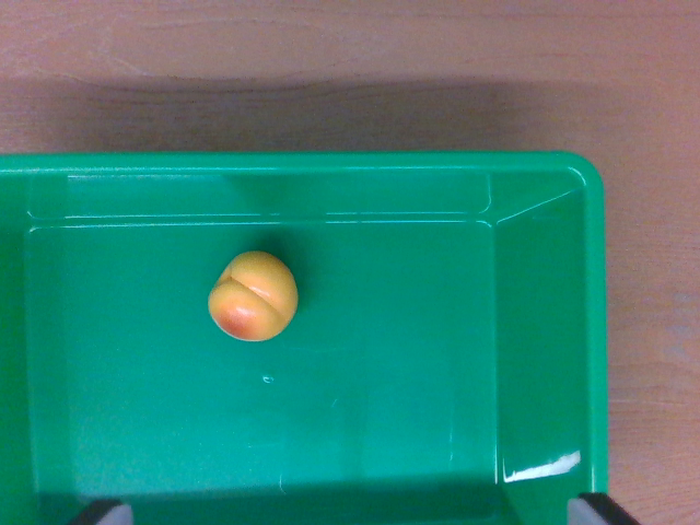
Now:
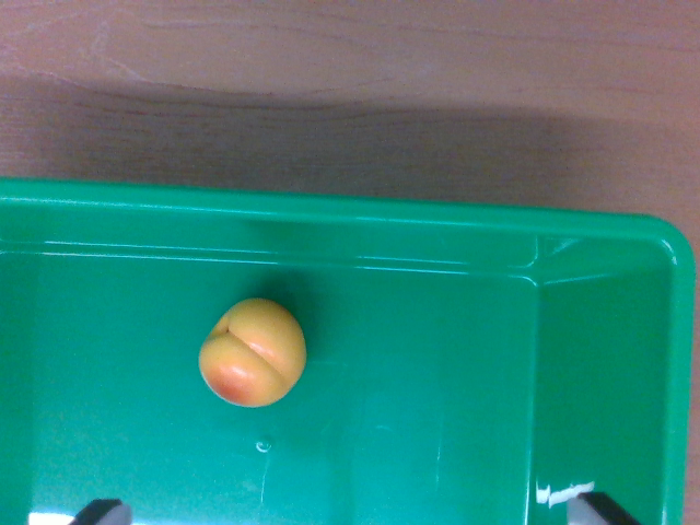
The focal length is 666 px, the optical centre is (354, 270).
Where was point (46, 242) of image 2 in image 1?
[68, 217]
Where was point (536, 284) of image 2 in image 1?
[490, 226]
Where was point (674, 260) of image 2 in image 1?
[585, 187]
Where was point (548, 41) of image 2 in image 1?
[488, 17]
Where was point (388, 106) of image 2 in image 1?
[355, 83]
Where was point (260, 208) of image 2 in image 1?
[249, 165]
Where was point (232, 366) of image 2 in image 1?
[236, 306]
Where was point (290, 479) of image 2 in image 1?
[293, 406]
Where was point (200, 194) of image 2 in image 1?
[200, 156]
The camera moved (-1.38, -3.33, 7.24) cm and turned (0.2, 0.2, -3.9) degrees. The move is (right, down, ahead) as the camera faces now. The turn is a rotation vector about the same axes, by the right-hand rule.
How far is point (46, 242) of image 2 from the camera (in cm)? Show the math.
In image 1: (68, 217)
Lens distortion: small
Without the rotation = (68, 217) rotated by (-0.2, -0.2, 3.9) degrees = (70, 200)
Disparity in y = 200 - 242 = -42 px
Pixels from centre = 200 - 270 = -70 px
Depth = (focal length * move down - pixels from centre * move ahead) / disparity = (666 * (-3.33) - (-70) * 7.24) / (-42) = (-2217.78 - (-506.8)) / (-42) = -1710.98 / (-42) = 40.7 cm
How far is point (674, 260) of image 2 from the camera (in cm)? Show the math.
In image 1: (585, 187)
Lens distortion: small
Without the rotation = (585, 187) rotated by (-0.2, -0.2, 3.9) degrees = (587, 205)
Disparity in x = 587 - 674 = -87 px
Pixels from centre = 587 - 354 = 233 px
Depth = (focal length * move right - pixels from centre * move ahead) / disparity = (666 * (-1.38) - 233 * 7.24) / (-87) = (-919.08 - 1686.92) / (-87) = -2606 / (-87) = 30.0 cm
